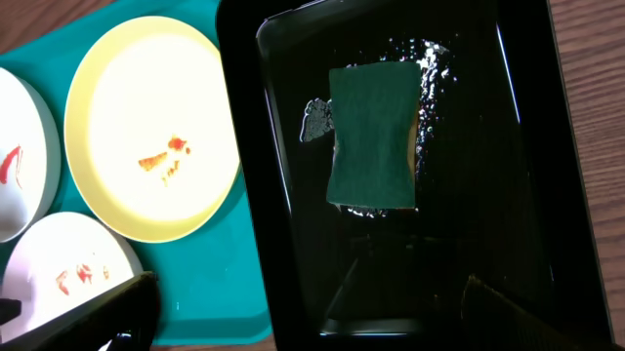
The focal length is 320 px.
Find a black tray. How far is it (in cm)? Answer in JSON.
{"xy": [528, 195], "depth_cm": 19.7}
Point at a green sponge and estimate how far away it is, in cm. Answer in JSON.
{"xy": [371, 136], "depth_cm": 20.1}
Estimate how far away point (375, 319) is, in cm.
23.0
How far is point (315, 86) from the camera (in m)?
0.236
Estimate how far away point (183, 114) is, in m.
0.268
